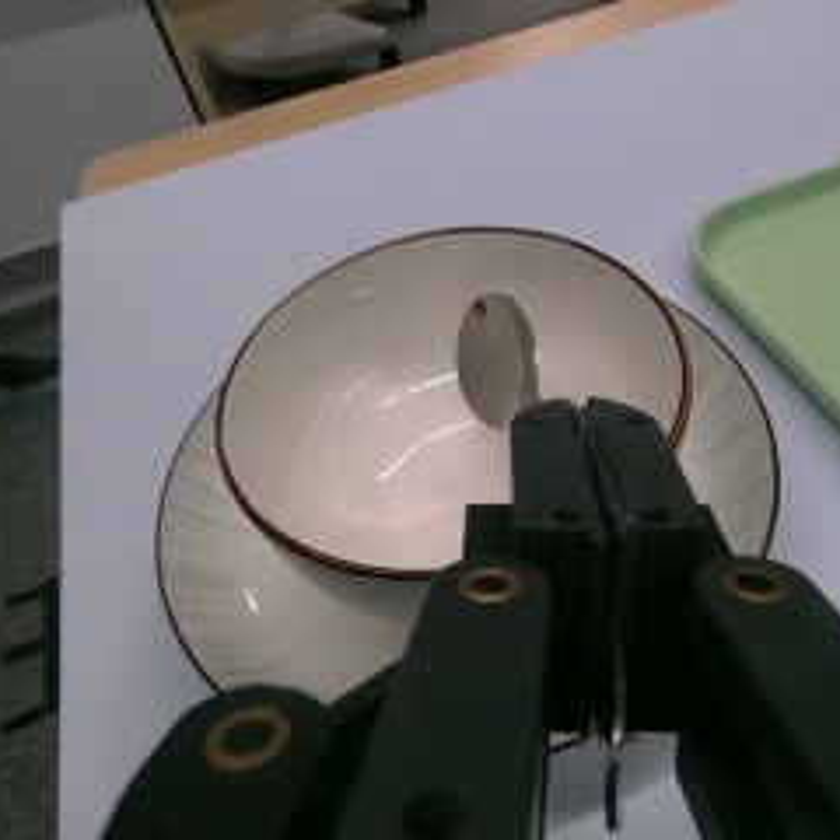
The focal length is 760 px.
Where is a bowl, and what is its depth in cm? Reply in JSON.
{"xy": [316, 456], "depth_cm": 21.1}
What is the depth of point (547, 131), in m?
0.396
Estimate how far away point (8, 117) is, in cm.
119.8
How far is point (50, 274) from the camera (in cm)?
138.7
